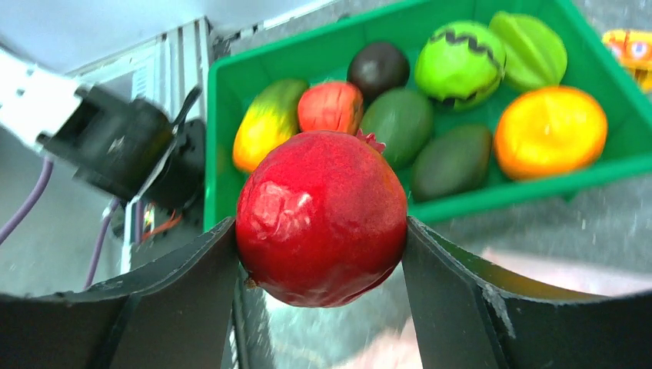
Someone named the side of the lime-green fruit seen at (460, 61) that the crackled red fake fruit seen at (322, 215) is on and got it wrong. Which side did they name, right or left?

right

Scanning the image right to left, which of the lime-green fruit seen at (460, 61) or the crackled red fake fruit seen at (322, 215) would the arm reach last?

the crackled red fake fruit

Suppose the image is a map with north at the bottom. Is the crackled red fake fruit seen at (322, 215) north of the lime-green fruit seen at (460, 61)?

yes

